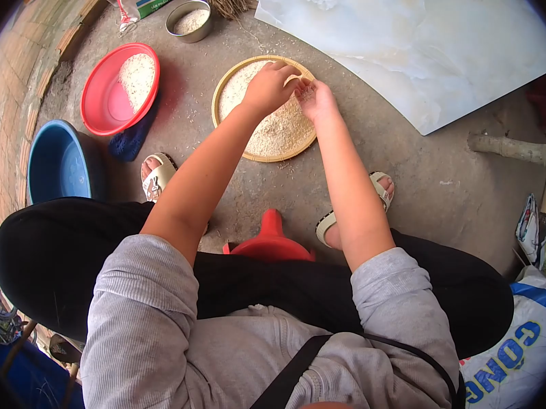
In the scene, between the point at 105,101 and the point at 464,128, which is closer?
the point at 105,101

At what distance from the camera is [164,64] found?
0.429m

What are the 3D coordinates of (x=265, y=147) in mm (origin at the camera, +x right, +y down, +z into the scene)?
(-18, -140, 500)

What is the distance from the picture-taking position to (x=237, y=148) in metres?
0.317

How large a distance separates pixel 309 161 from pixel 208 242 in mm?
358

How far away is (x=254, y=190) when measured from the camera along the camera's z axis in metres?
0.538

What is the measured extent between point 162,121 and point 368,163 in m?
0.571

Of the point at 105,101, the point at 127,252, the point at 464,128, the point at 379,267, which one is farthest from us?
the point at 464,128

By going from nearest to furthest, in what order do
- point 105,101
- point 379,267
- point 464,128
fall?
point 379,267
point 105,101
point 464,128

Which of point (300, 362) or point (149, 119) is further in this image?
point (149, 119)

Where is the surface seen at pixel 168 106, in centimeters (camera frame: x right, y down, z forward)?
(-28.0, -26.1, 46.6)

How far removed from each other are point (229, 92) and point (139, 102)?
25.2 centimetres

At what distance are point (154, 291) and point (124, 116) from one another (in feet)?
1.753

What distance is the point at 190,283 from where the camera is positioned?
0.191 meters

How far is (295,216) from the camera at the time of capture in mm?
564

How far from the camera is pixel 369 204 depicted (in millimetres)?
291

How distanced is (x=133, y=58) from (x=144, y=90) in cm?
12.7

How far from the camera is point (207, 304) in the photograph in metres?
0.261

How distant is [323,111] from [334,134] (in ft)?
0.198

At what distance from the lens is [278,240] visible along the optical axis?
44.3 centimetres

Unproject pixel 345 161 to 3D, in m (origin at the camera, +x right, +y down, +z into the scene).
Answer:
(0.118, -0.069, 0.322)

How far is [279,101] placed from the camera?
1.122 ft
